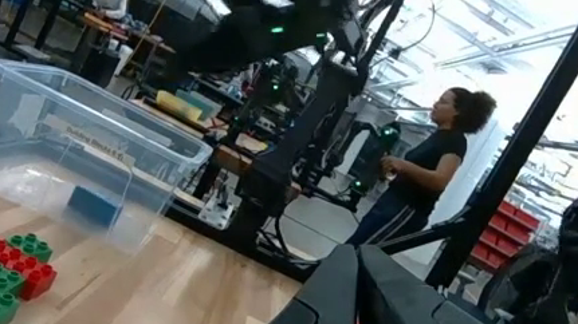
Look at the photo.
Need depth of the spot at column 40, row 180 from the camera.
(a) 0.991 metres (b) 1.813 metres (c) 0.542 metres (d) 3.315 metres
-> c
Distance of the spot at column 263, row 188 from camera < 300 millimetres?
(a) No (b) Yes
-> a
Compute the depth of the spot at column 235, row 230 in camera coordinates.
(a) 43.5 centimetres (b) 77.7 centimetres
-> b
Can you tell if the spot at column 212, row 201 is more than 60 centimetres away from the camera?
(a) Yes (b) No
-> a
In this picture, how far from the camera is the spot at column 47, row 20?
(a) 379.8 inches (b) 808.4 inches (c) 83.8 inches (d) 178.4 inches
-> d
